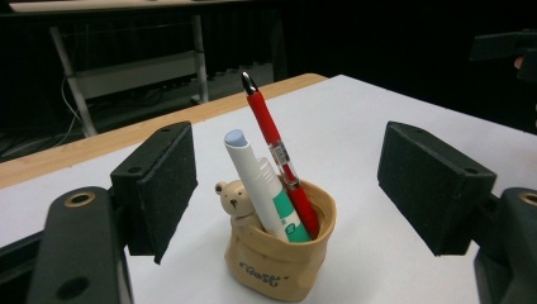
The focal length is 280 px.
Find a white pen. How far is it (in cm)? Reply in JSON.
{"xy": [237, 145], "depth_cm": 14.4}
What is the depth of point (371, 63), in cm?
116.4
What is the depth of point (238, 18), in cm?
237.5
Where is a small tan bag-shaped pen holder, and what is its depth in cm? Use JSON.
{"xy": [275, 266], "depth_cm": 19.2}
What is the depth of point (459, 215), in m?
0.078
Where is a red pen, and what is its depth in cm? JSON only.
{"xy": [256, 99], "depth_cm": 19.9}
